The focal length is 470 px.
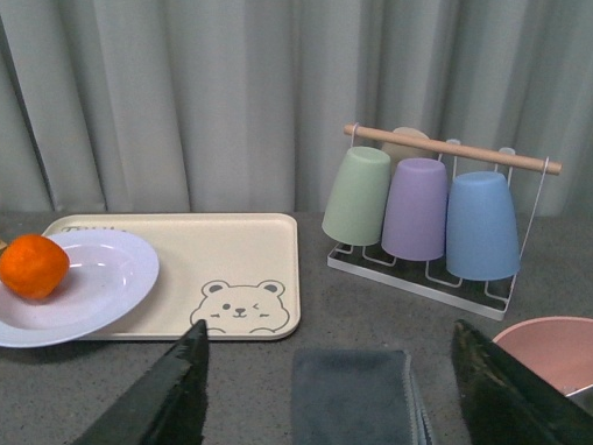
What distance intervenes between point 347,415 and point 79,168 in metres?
0.562

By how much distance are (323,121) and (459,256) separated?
0.311 metres

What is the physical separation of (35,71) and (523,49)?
2.274 ft

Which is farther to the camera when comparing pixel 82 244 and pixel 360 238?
pixel 82 244

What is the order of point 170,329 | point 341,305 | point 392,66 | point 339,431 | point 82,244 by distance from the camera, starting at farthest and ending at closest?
point 392,66 → point 82,244 → point 341,305 → point 170,329 → point 339,431

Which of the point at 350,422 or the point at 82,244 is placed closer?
the point at 350,422

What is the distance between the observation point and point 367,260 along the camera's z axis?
25.33 inches

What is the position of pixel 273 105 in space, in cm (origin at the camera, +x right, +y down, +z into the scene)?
(-3.5, -17.5, 69.3)

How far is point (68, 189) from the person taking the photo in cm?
74.8

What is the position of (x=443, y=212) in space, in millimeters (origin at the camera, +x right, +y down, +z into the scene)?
(168, -11, 537)

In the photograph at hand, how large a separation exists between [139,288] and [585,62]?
69.3cm

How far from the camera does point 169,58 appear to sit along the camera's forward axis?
658 mm

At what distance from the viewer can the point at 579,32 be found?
2.192 feet

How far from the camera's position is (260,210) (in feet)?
2.559

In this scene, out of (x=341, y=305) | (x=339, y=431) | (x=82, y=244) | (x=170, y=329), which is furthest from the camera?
(x=82, y=244)

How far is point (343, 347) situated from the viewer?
20.22 inches

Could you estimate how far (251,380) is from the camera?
1.539 ft

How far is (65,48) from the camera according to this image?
2.119 feet

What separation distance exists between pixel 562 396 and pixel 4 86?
2.596ft

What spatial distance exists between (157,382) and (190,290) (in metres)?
0.534

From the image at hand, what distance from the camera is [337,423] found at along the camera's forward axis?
41.7 cm

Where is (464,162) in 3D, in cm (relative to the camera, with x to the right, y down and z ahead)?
(20.6, -7.4, 57.6)
